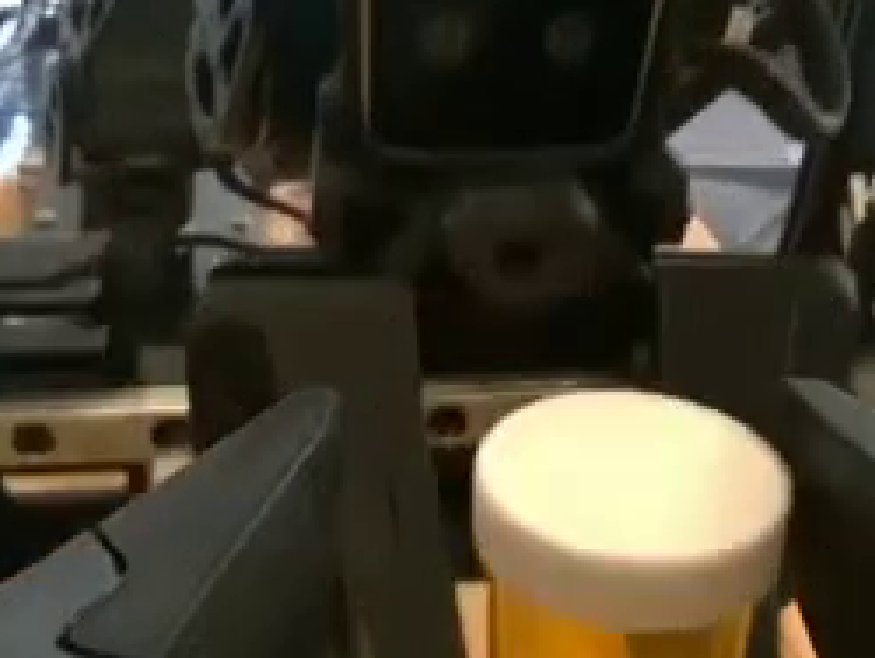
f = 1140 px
the white cap at (635,488) measured width (cm): 2.5
